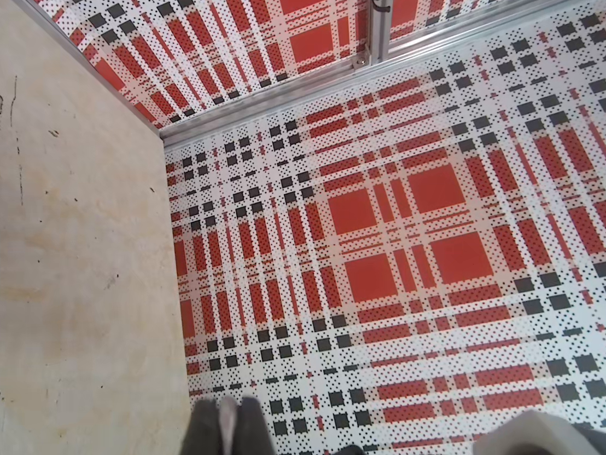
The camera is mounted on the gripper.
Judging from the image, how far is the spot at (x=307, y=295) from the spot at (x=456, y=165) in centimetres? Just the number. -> 32.9
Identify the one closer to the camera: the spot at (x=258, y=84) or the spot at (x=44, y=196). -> spot at (x=44, y=196)
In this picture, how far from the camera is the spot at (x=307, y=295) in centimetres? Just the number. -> 68.2
